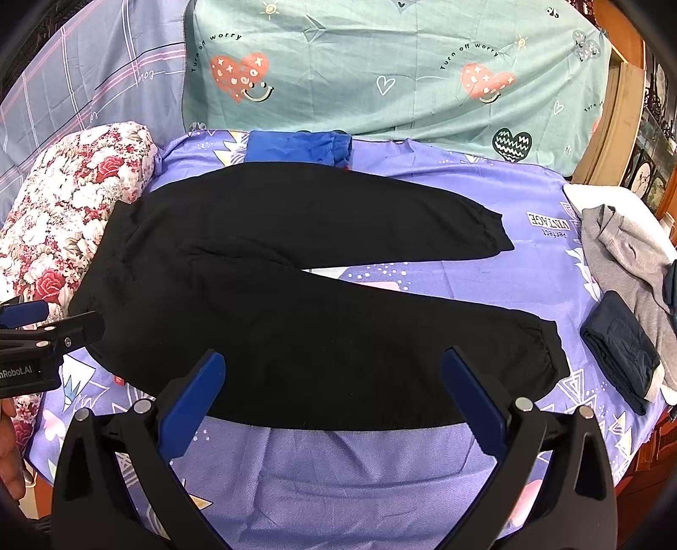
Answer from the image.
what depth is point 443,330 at Roughly 31.8 centimetres.
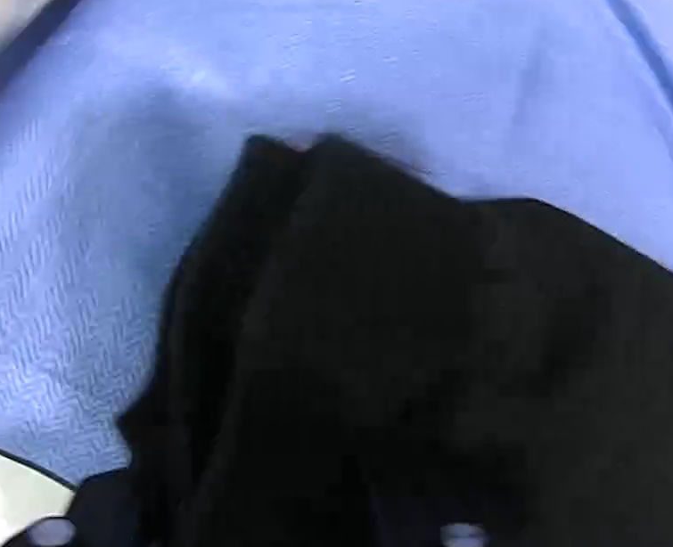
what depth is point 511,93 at Roughly 18.6 centimetres.
